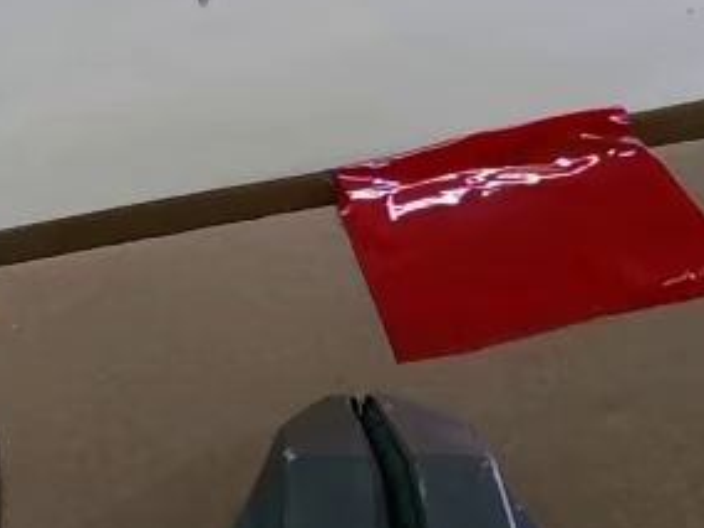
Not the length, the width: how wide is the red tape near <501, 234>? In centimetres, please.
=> about 4.3 centimetres
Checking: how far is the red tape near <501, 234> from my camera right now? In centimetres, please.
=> about 12.2 centimetres
